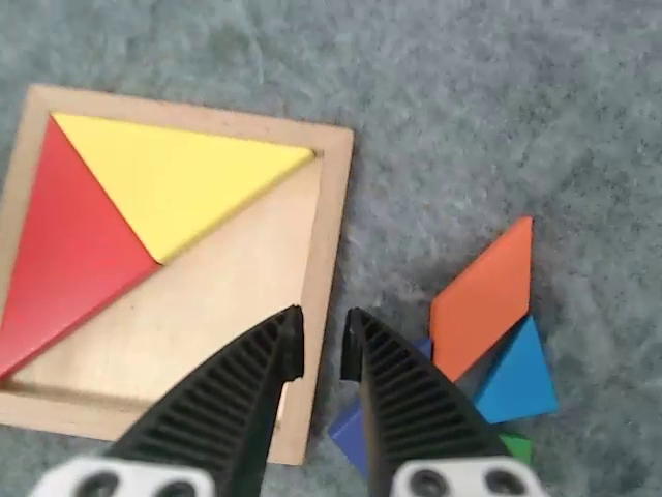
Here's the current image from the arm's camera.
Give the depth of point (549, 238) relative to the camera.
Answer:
18.1 cm
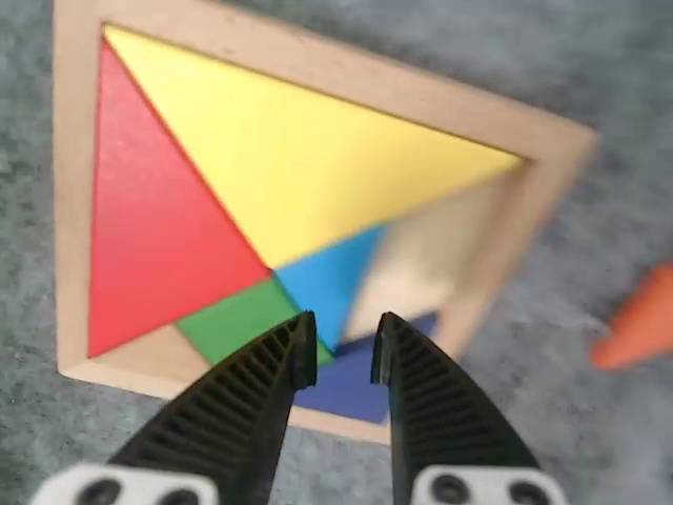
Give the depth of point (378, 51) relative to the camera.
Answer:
10.9 cm
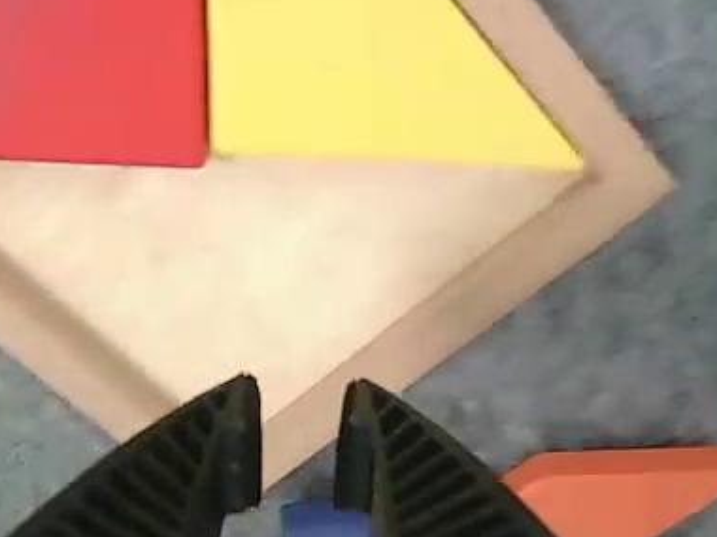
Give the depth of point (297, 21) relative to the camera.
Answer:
14.5 cm
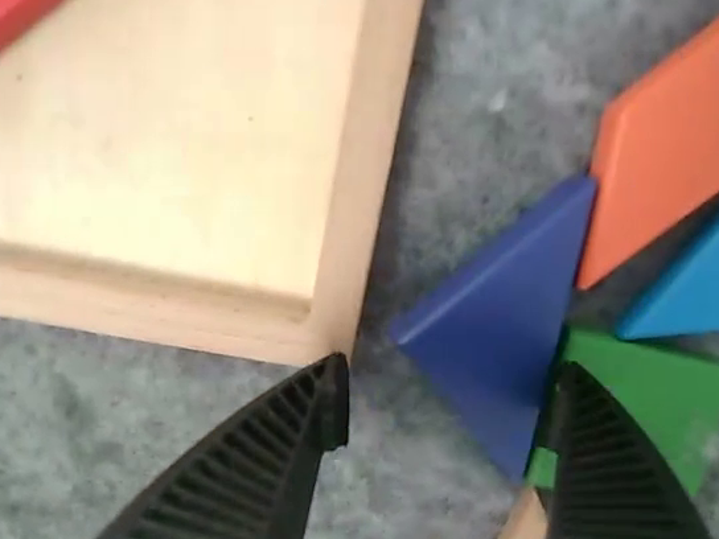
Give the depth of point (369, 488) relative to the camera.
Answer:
13.5 cm
